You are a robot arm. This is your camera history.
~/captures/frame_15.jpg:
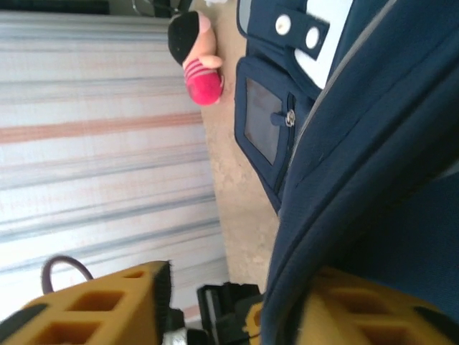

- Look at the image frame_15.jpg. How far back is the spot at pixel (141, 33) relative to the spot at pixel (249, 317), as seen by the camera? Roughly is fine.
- 48 centimetres
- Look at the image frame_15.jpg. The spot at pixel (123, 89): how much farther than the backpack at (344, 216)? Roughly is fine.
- 65 centimetres
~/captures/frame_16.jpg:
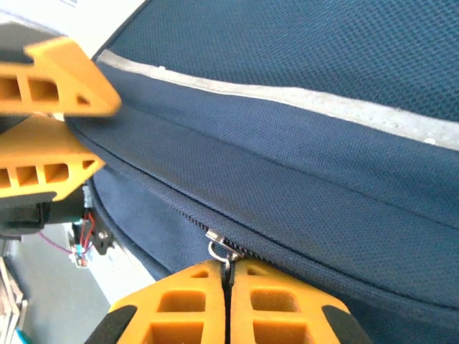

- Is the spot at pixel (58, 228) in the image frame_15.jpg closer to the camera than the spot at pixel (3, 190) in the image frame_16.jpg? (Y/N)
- N
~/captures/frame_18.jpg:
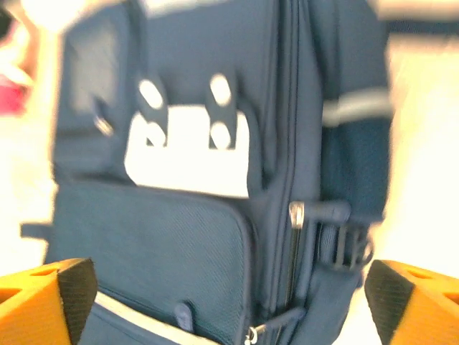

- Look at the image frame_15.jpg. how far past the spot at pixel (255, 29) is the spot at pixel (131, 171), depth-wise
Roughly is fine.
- 46 centimetres
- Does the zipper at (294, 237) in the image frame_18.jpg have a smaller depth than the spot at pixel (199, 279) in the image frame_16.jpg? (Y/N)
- N
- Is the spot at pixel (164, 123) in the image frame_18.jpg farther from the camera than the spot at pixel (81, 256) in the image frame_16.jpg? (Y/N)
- N
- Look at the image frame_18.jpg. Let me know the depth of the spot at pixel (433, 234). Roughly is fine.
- 20 centimetres
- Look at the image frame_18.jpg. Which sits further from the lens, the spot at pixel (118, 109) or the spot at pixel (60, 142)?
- the spot at pixel (60, 142)
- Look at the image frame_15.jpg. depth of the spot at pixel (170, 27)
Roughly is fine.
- 55 centimetres
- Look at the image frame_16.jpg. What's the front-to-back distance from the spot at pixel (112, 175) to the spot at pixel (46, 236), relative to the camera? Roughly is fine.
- 43 centimetres
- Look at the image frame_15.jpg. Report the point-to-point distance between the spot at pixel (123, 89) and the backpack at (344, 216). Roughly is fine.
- 74 centimetres
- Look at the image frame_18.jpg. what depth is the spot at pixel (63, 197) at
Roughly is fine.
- 29 centimetres
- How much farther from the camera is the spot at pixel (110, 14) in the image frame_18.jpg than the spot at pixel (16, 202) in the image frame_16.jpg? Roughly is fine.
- 16 centimetres
